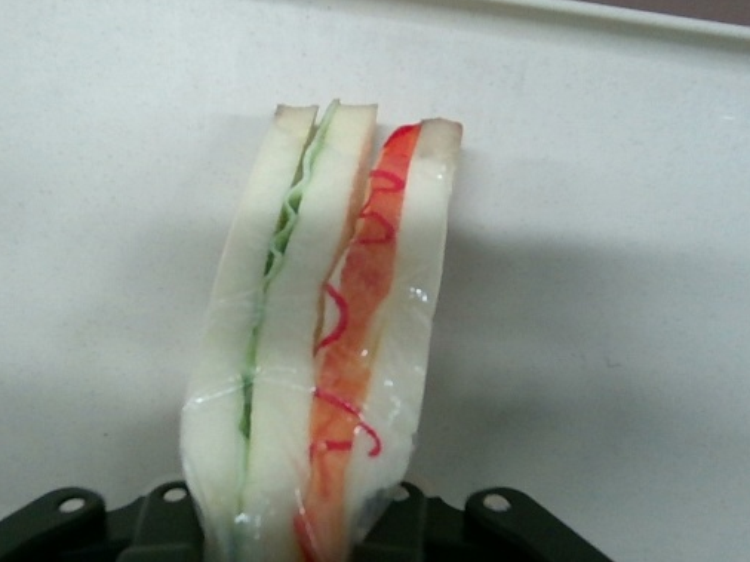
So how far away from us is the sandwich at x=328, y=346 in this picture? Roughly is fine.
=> Approximately 12cm.
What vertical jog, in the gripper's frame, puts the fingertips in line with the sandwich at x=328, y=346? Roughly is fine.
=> Up: 4cm.
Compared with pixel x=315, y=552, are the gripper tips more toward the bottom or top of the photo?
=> Top.
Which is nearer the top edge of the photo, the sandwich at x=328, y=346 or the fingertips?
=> The sandwich at x=328, y=346.
